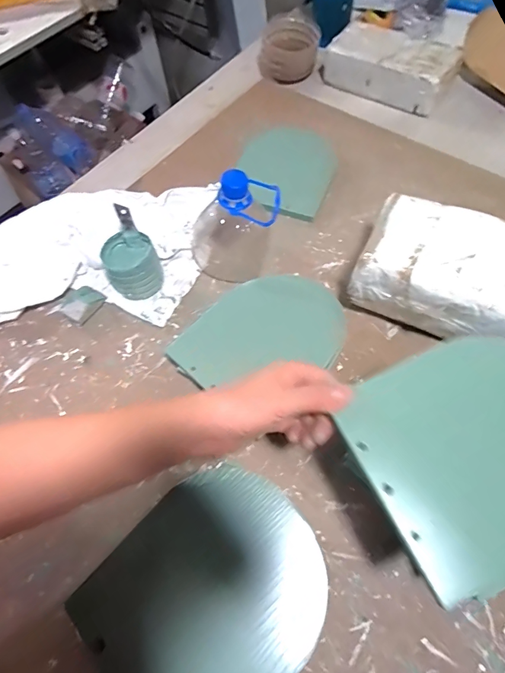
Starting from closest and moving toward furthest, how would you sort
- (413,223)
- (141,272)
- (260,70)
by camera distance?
(413,223), (141,272), (260,70)

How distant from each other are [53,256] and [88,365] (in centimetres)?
15.5

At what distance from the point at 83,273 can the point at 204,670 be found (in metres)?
0.461

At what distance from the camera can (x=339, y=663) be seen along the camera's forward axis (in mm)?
342

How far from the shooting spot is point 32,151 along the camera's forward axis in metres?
1.312

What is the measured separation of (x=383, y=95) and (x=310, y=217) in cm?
30.2

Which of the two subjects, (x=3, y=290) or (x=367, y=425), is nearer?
(x=367, y=425)

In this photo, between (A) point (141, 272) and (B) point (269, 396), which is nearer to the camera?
(B) point (269, 396)

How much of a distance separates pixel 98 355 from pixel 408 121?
25.13 inches

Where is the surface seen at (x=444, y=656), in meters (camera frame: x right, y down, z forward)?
(0.168, 0.279, 0.343)

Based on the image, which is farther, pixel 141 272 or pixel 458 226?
pixel 141 272

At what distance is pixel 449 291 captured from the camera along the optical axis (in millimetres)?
397

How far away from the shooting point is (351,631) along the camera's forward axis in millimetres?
353

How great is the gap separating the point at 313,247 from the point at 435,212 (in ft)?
0.551

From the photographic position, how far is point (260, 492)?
1.079 ft

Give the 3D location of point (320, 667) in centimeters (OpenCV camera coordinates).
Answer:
(5.9, 28.7, 34.1)

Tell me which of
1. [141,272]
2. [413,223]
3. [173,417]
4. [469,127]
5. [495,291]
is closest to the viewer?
[173,417]

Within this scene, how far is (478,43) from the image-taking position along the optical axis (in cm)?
68.4

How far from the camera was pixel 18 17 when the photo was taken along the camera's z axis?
100.6 centimetres

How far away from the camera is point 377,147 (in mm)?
624

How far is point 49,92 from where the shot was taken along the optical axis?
136.0cm

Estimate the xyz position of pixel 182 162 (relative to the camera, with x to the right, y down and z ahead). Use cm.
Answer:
(-11.9, -29.6, 66.6)
